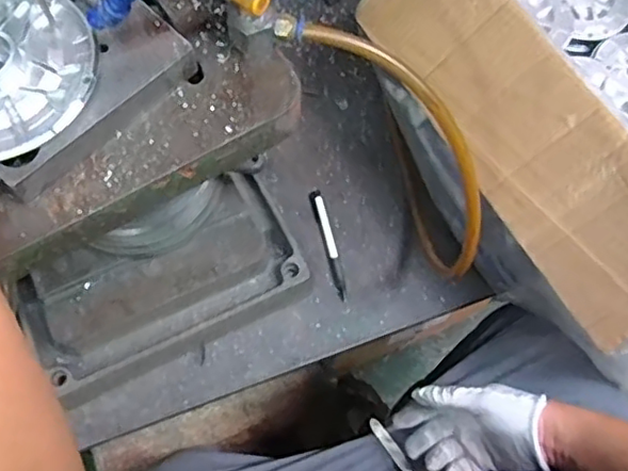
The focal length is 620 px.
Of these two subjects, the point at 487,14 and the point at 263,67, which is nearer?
the point at 263,67

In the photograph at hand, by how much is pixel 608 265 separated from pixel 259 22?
14.08 inches

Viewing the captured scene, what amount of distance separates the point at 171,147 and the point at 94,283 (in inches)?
10.80

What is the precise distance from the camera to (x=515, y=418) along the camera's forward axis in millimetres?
562

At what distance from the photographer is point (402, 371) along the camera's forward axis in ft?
4.30

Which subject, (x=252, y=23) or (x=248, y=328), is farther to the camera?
(x=248, y=328)

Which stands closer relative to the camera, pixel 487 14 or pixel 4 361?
pixel 4 361

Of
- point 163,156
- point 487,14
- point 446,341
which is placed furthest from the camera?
point 446,341

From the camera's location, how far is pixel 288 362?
2.232 ft

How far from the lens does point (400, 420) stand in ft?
2.07

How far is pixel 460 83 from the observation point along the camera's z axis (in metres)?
0.63

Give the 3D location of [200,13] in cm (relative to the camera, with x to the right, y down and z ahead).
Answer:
(-8.4, -16.4, 46.1)

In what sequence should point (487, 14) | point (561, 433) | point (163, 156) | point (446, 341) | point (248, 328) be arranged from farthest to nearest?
point (446, 341) → point (248, 328) → point (487, 14) → point (561, 433) → point (163, 156)

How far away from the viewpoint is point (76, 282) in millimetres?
629

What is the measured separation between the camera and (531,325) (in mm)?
713

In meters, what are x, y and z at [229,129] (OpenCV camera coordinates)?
(-0.057, -0.071, 0.419)

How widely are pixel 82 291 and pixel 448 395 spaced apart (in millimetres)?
380

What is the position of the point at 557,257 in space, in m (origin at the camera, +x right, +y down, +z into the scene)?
(0.217, 0.020, 0.572)

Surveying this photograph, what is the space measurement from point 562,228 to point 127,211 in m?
0.38

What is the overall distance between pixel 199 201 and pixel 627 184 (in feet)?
1.28

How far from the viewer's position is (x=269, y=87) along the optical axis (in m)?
0.44

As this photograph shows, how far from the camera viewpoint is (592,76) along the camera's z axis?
691mm

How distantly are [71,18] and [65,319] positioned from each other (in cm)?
31.4
